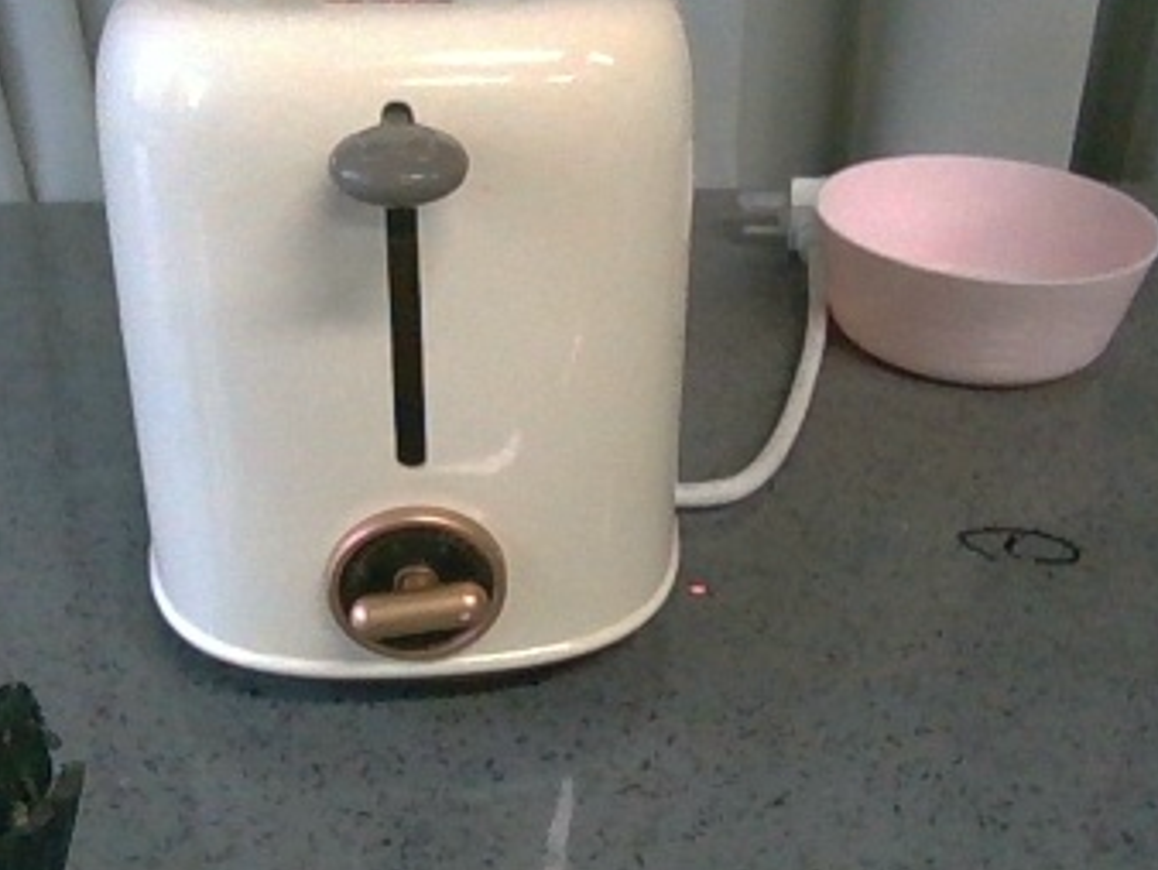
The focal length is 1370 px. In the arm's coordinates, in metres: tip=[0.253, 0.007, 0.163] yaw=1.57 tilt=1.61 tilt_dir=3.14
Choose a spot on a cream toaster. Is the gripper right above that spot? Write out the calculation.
Cream toaster: pixel (388, 323)
Where the gripper would land: below the image
Error right in the image ≈ -0.024 m
Error up in the image ≈ 0.163 m
Image right, in the arm's axes = (cos(yaw), sin(yaw)) = (cos(1.57), sin(1.57)) = (0.001, 1.000)
Image up, in the arm's axes = (-sin(yaw), cos(yaw)) = (-1.000, 0.001)
Move = error right × image right + error up × image up = -0.024 × (0.001, 1.000) + 0.163 × (-1.000, 0.001) = (-0.163, -0.024) m
New position = tip + move = (0.253, 0.007) + (-0.163, -0.024) = (0.090, -0.017) m
Distance to move = √((-0.163)² + (-0.024)²) = 0.165 m
Lined up (within 0.02 m)? 0.165 ≥ 0.02, so no
